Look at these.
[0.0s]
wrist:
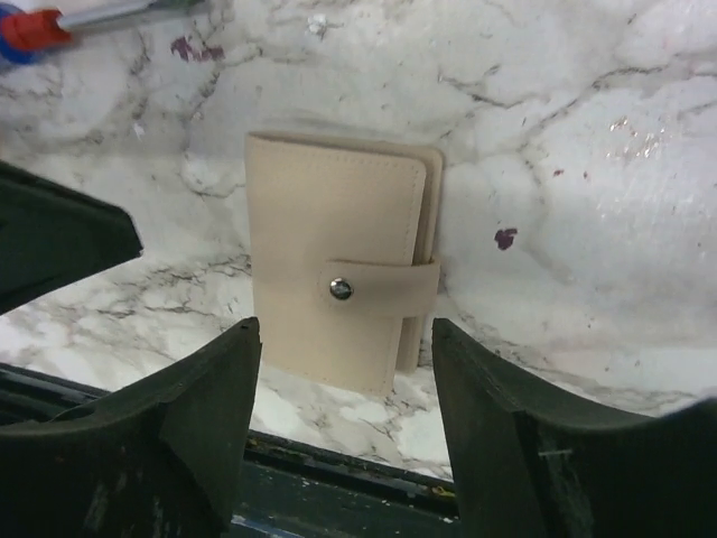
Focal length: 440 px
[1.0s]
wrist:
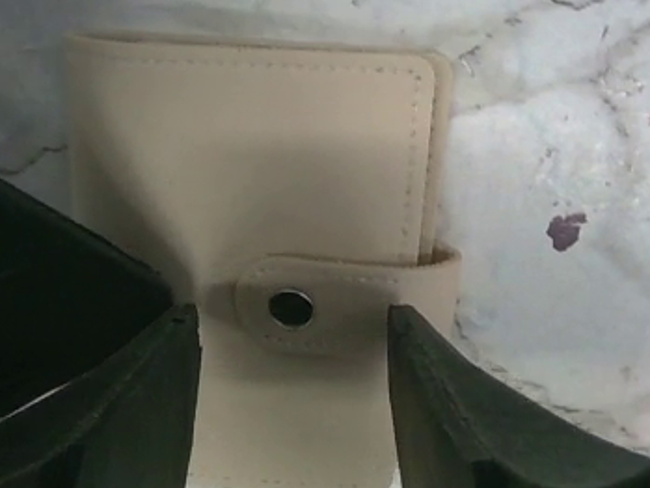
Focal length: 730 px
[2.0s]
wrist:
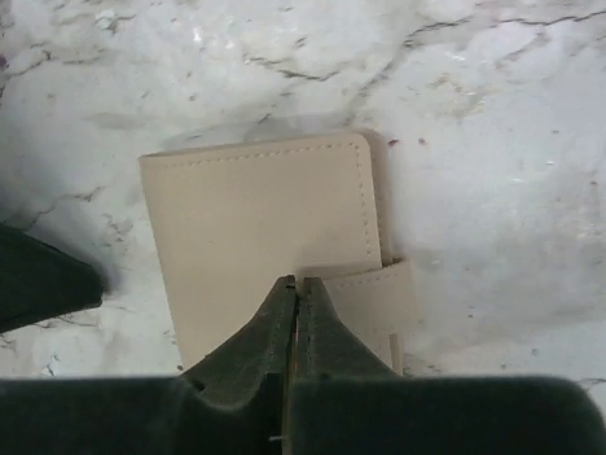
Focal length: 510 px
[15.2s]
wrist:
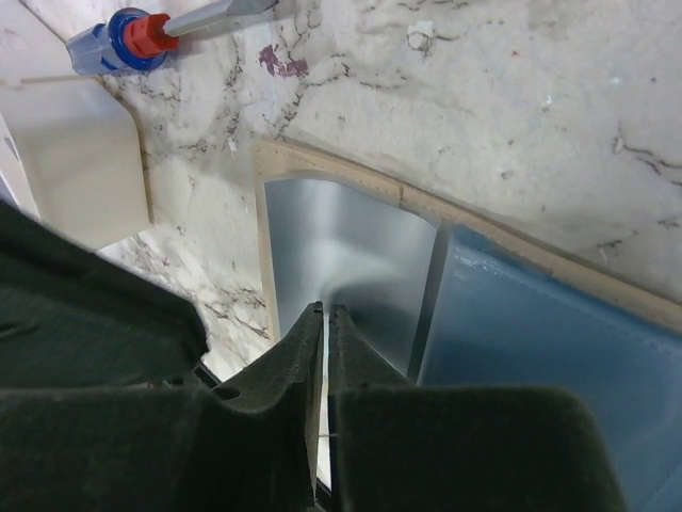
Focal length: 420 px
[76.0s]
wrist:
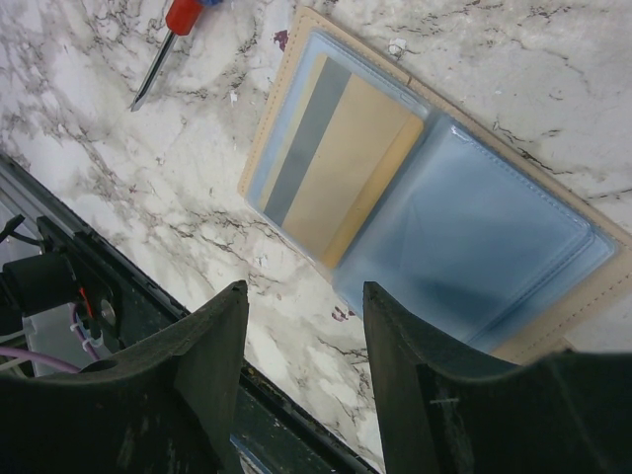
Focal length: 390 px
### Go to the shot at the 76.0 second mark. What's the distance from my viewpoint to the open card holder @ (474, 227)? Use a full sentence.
The depth of the open card holder @ (474, 227) is 139mm.

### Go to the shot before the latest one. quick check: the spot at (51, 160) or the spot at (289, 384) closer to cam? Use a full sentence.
The nearer to the camera, of the spot at (51, 160) and the spot at (289, 384), is the spot at (289, 384).

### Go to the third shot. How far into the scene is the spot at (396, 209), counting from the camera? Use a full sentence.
The estimated depth of the spot at (396, 209) from the camera is 163mm.

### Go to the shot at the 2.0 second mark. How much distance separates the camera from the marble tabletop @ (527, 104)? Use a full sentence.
The camera sees the marble tabletop @ (527, 104) at a depth of 146mm.

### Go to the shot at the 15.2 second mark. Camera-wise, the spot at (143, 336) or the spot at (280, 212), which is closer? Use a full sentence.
From the camera's viewpoint, the closer of the spot at (143, 336) and the spot at (280, 212) is the spot at (143, 336).

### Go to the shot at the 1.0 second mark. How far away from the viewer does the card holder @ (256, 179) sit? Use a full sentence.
In camera coordinates, the card holder @ (256, 179) has a depth of 149mm.

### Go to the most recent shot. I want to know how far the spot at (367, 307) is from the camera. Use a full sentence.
Looking through the camera, the spot at (367, 307) is about 128mm away.

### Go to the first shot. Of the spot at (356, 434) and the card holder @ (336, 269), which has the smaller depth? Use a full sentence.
Comparing the spot at (356, 434) with the card holder @ (336, 269), the nearer to the camera is the card holder @ (336, 269).

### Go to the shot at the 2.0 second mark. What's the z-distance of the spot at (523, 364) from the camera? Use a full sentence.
In camera coordinates, the spot at (523, 364) has a depth of 168mm.

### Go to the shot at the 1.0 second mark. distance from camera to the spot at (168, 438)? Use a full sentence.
The depth at the spot at (168, 438) is 122mm.

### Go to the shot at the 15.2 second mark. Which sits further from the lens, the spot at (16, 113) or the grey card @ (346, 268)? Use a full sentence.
Of the grey card @ (346, 268) and the spot at (16, 113), the camera is farther from the spot at (16, 113).

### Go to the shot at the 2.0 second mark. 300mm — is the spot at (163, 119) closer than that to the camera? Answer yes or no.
Yes.

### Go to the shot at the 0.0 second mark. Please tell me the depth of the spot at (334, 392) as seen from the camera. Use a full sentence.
The spot at (334, 392) lies at roughly 233mm from the camera.

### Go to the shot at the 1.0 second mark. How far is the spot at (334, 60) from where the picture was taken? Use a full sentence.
Relative to the camera, the spot at (334, 60) sits at a depth of 142mm.

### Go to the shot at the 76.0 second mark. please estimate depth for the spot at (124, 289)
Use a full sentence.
From where the picture was taken, the spot at (124, 289) is about 382mm away.

